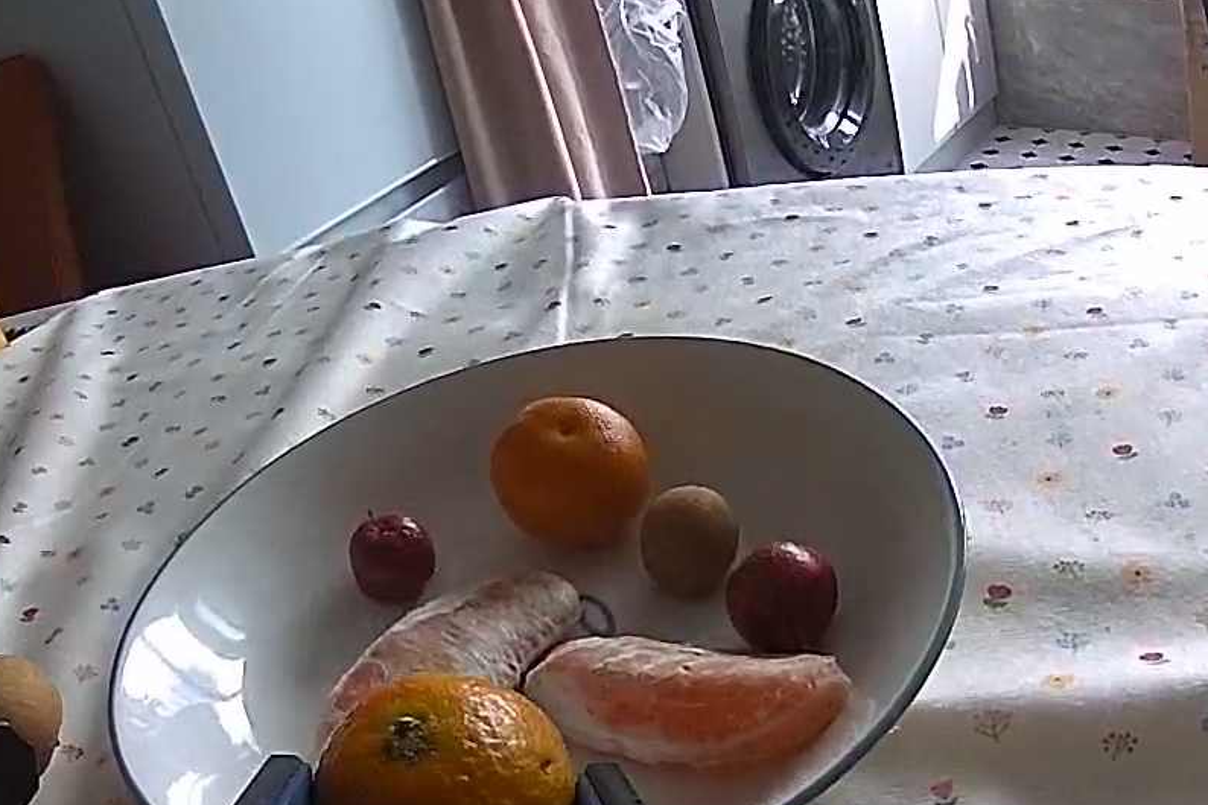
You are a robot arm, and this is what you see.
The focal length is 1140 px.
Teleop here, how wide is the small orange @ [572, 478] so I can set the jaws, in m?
around 0.044m
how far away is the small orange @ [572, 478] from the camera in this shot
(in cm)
around 29.9cm
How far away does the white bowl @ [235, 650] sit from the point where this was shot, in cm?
around 30.2cm
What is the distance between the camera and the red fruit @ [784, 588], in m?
around 0.250m
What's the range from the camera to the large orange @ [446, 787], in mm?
around 126mm
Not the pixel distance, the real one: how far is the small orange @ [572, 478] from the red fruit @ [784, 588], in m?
around 0.071m
